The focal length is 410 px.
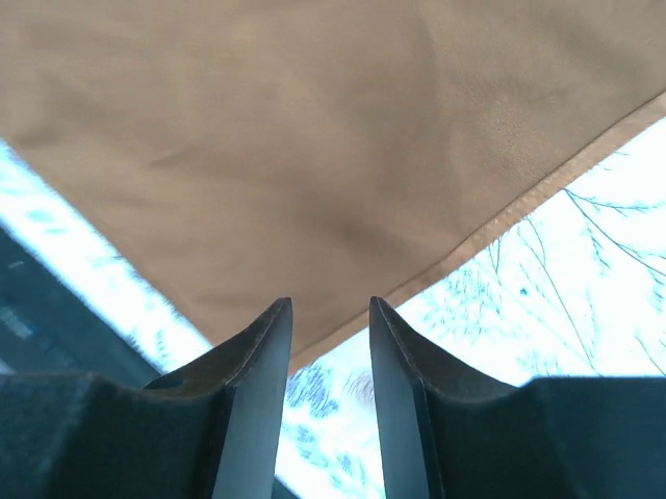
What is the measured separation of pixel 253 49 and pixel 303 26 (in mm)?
24

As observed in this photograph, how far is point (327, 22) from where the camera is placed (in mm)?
160

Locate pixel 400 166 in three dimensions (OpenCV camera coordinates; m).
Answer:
(0.028, -0.037, 0.174)

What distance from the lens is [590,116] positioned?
0.483ft

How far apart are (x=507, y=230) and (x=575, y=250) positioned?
0.092 ft

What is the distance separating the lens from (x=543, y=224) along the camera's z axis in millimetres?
166

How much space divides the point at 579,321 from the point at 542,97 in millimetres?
96

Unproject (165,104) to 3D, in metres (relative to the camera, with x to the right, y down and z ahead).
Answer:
(-0.080, -0.071, 0.194)

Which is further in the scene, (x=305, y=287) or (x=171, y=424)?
(x=305, y=287)

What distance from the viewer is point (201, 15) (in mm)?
173

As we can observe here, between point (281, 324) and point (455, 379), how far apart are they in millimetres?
59

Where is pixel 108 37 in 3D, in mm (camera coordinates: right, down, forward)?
(-105, -101, 189)

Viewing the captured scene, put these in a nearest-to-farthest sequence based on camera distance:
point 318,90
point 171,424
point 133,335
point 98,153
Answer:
point 171,424, point 318,90, point 98,153, point 133,335

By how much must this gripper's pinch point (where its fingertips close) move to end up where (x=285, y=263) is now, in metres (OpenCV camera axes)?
(-0.023, -0.014, 0.059)

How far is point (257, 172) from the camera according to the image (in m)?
0.194

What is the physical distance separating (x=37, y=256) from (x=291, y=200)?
18.5 centimetres

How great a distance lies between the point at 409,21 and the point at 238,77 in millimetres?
76

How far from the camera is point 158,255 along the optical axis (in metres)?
0.230

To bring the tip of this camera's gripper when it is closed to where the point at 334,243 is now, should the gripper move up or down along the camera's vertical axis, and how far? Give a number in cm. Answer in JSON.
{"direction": "up", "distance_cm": 2.4}

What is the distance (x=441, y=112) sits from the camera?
16.1 centimetres

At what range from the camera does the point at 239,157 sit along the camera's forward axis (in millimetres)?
193

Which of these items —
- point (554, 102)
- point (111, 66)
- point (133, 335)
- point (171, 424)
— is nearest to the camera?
point (171, 424)

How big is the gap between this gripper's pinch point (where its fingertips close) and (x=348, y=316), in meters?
0.061

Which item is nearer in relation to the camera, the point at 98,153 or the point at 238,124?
the point at 238,124

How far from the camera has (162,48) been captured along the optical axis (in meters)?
0.184

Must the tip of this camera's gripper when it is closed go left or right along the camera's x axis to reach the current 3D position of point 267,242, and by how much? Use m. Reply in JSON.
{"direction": "left", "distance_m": 0.032}
